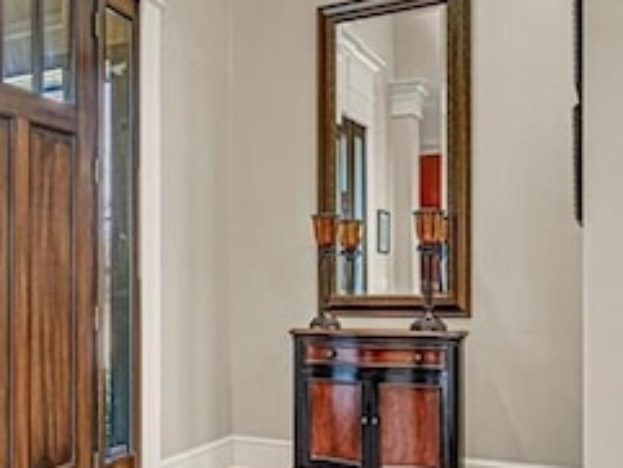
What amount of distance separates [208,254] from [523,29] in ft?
6.64

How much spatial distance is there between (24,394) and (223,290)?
1.82 meters

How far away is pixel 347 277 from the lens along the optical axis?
4.63m

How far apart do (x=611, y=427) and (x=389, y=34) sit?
8.37ft

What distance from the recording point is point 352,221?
4609mm

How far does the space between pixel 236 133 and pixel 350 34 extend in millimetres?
851

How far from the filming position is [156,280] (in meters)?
4.07

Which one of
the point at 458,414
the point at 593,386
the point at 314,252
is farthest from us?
the point at 314,252

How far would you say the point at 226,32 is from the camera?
5006mm

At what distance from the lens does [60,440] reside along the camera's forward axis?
3.33m

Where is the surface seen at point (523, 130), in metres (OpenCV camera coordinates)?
(1.06, -0.51, 4.40)

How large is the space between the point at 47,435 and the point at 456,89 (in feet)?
9.01

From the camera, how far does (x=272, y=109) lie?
4914 millimetres

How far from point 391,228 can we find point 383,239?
0.23 feet

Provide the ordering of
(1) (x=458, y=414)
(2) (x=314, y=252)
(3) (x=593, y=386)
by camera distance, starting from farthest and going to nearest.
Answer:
(2) (x=314, y=252) → (1) (x=458, y=414) → (3) (x=593, y=386)

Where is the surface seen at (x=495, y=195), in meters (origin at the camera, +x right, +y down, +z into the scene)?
(0.93, -0.18, 4.43)

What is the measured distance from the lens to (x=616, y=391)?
305 centimetres

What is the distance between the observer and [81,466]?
3438mm

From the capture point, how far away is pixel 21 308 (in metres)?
3.14

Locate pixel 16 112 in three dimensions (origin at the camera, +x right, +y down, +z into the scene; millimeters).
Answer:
(-1169, -475, 3178)

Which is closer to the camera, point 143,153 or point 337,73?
point 143,153

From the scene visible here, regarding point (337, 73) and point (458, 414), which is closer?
point (458, 414)

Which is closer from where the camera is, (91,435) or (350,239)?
(91,435)
